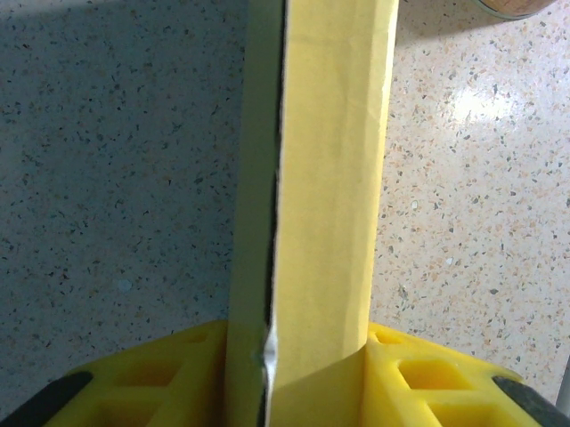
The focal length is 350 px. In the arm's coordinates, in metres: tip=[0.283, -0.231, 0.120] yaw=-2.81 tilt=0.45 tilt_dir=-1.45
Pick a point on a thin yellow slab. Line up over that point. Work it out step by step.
Thin yellow slab: at (329, 178)
Where the gripper would land: (289, 340)
Gap right in the picture ≈ 0.005 m
Gap up in the picture ≈ 0.042 m
Picture right, in the arm's axes = (cos(yaw), sin(yaw)) = (cos(-2.81), sin(-2.81)) = (-0.946, -0.326)
Picture up, in the arm's axes = (-sin(yaw), cos(yaw)) = (0.326, -0.946)
Move = gap right * picture right + gap up * picture up = 0.005 * (-0.946, -0.326) + 0.042 * (0.326, -0.946) = (0.009, -0.041) m
New position = tip + move = (0.283, -0.231) + (0.009, -0.041) = (0.292, -0.272) m
Length of the move = sqrt(0.009^2 + (-0.041)^2) = 0.042 m
Lined up before moving (within 0.02 m)? 0.042 >= 0.02, so no
